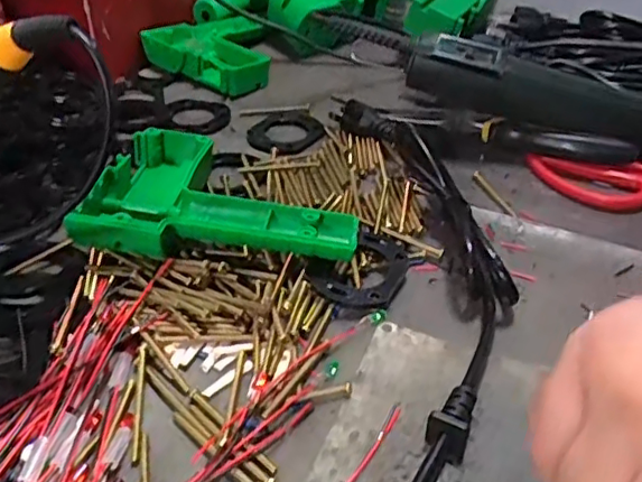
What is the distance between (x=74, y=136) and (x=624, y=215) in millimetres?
382

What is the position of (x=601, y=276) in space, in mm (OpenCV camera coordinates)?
(161, 20, 372)

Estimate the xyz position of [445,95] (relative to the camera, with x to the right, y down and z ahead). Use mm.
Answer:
(93, -108, 482)

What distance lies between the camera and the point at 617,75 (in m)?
0.589

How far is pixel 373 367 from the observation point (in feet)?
1.011

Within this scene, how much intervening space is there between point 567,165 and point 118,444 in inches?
13.93

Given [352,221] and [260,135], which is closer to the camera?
[352,221]

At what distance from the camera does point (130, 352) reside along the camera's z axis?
310 mm

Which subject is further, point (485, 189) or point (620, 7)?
point (620, 7)

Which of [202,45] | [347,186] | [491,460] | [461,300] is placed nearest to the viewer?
[491,460]

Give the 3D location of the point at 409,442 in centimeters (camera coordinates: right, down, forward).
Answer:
(3.7, 8.5, 27.3)

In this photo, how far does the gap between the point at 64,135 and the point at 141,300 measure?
0.196 meters

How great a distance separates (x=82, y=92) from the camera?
1.751 feet

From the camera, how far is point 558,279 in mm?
373

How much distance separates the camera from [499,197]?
43.5 centimetres

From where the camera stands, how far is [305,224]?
0.356 meters

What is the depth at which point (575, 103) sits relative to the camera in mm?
458

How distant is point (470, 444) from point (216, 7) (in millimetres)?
501

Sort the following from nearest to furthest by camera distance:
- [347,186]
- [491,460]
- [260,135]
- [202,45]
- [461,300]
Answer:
[491,460]
[461,300]
[347,186]
[260,135]
[202,45]

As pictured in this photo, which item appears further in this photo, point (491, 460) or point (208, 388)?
point (208, 388)

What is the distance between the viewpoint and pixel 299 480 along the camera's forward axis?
26.4 centimetres

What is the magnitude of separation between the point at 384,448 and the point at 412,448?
0.038 feet

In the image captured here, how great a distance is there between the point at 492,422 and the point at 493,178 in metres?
0.226
